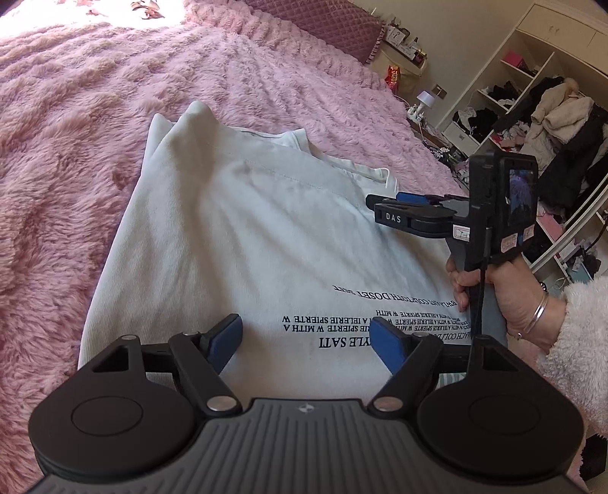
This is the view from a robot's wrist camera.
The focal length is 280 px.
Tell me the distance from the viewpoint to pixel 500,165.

177 millimetres.

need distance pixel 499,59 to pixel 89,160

3214 millimetres.

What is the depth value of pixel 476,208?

197 millimetres.

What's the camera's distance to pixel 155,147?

209 millimetres.

